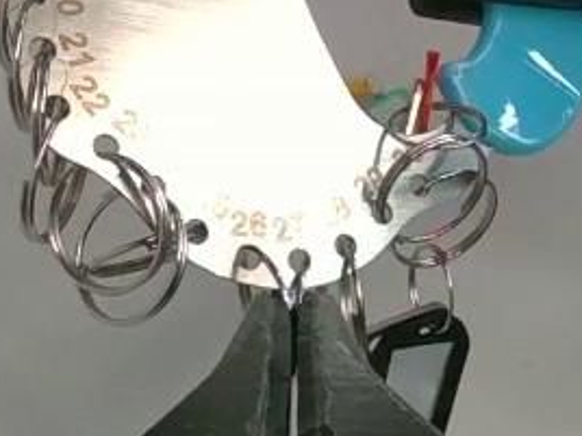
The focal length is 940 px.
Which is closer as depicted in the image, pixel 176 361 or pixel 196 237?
pixel 196 237

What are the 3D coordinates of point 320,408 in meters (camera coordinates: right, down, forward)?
(0.003, 0.020, 0.097)

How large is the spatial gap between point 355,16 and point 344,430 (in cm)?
64.0

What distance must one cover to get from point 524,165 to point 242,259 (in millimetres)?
442

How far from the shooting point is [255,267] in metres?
0.149

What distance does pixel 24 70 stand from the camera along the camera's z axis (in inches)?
5.85

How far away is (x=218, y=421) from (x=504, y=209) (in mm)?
456

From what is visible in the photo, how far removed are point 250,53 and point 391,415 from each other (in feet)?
0.272

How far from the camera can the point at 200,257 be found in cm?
14.7

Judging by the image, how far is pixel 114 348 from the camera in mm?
443

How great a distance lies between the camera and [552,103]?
18.1 centimetres

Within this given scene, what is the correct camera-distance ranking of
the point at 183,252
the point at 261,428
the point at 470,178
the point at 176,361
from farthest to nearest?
the point at 176,361 → the point at 470,178 → the point at 183,252 → the point at 261,428

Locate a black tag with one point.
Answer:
(420, 361)

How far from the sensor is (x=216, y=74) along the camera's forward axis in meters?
0.158

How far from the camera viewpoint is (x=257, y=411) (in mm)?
97

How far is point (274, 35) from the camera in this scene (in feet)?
0.533

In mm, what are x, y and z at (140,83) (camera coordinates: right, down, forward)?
(-25, -22, 154)
